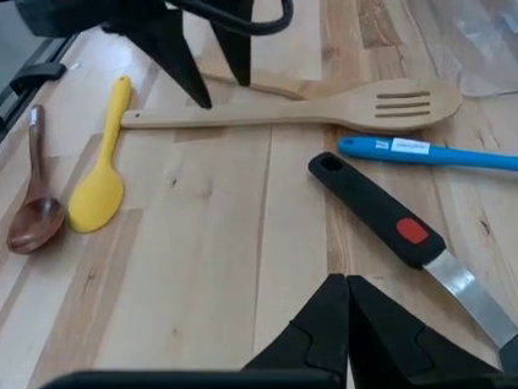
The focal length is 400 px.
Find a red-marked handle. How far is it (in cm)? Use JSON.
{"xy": [415, 243], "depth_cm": 22.7}
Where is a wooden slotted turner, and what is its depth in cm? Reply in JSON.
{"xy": [391, 106], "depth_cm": 31.9}
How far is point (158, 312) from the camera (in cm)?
24.9
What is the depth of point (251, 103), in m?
0.365
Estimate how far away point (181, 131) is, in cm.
35.9
